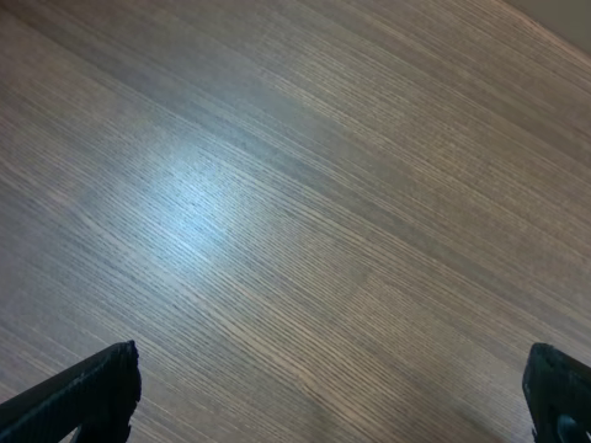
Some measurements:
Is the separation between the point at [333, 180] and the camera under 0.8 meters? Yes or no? Yes.
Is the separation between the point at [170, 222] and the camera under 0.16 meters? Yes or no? No.
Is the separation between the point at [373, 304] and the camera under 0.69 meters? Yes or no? Yes.
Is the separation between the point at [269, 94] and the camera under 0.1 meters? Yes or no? No.
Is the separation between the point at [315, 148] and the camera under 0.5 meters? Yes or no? Yes.
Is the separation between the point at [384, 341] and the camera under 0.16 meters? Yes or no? No.
